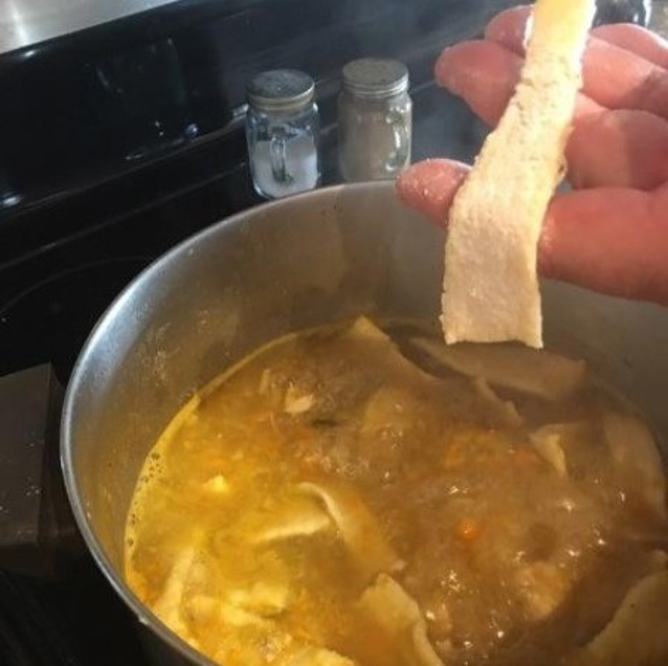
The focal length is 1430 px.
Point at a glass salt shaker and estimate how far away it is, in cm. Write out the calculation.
Location: (282, 132)
Edges: (281, 70), (285, 195)
Apparent size = √((285 − 281)² + (195 − 70)²) = 125 px
Physical size ≈ 8.3 cm
Depth = focal length × physical size ÷ apparent size = 1430 × 8.3 ÷ 125 = 95.0 cm
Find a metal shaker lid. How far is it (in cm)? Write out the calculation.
Location: (281, 91)
Edges: (247, 92), (313, 88)
Apparent size = √((313 − 247)² + (92 − 88)²) = 66 px
Physical size ≈ 4.3 cm
Depth = focal length × physical size ÷ apparent size = 1430 × 4.3 ÷ 66 = 93.2 cm
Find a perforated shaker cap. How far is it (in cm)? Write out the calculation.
Location: (376, 77)
Edges: (343, 76), (407, 77)
Apparent size = √((407 − 343)² + (77 − 76)²) = 64 px
Physical size ≈ 4.2 cm
Depth = focal length × physical size ÷ apparent size = 1430 × 4.2 ÷ 64 = 93.8 cm
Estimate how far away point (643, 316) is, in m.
0.955
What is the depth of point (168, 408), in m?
0.979
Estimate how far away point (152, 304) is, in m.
0.904
